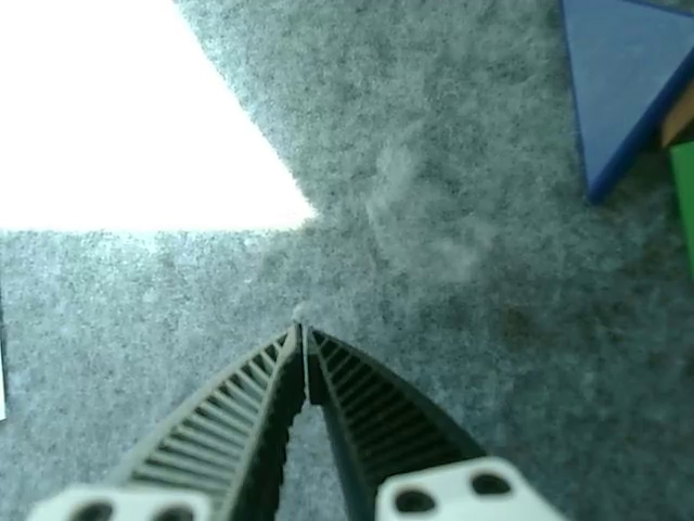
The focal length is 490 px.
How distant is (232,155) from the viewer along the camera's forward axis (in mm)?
171

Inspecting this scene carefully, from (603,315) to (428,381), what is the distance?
48 mm

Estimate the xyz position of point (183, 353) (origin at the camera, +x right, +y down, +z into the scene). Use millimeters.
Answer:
(-55, 30, 164)

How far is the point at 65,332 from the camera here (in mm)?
180

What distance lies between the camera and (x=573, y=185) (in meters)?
0.134

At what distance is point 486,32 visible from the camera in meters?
0.149

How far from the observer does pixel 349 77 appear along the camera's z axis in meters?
0.162

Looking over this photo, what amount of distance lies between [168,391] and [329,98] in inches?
4.36

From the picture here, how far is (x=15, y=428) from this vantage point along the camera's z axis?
18.0cm

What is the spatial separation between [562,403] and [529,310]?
0.080 feet

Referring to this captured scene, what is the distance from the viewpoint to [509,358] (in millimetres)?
131

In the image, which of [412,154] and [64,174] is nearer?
[412,154]

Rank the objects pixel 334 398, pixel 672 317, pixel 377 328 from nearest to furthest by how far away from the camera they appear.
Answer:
pixel 334 398
pixel 672 317
pixel 377 328

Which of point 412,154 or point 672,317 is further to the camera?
point 412,154

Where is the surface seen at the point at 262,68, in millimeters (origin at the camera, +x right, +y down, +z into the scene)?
(-30, -68, 173)

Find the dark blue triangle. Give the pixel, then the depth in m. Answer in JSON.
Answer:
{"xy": [629, 75], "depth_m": 0.119}

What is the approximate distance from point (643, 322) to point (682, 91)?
0.056 metres

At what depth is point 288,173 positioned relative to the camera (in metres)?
0.163
